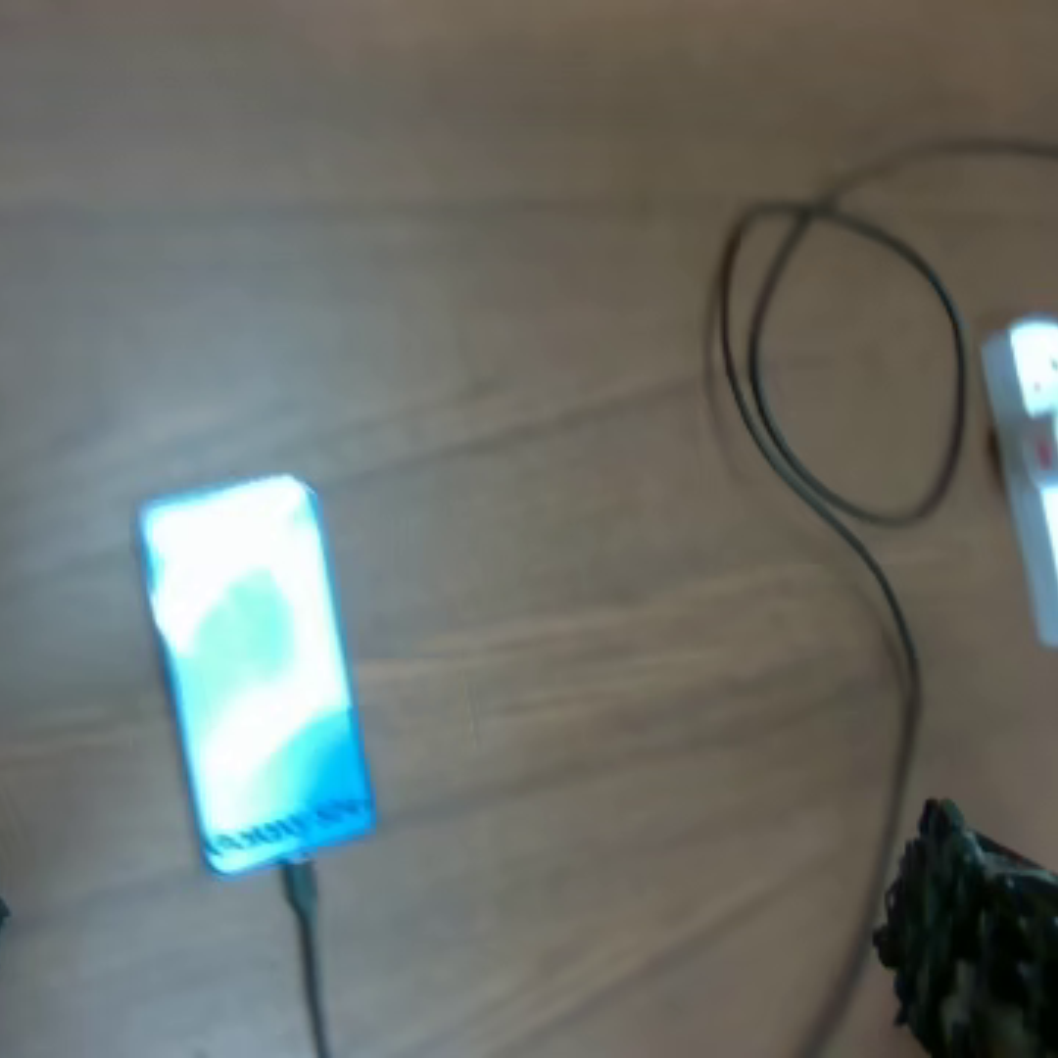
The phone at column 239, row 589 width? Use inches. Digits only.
2.9
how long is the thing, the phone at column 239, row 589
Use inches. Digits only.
6.3
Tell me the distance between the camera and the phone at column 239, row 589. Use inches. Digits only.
16.1
